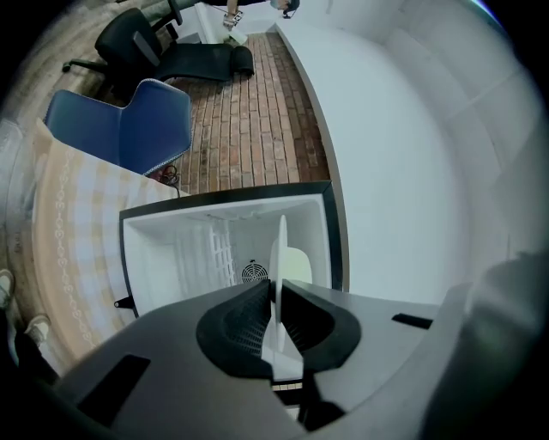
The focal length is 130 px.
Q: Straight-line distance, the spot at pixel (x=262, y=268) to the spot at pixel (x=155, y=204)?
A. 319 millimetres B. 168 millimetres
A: A.
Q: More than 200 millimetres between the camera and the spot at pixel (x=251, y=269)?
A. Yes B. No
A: A.
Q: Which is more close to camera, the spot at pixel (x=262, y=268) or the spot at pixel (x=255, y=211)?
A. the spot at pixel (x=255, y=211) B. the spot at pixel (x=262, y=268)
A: A.
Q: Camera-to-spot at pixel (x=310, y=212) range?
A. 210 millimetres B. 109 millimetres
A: A.
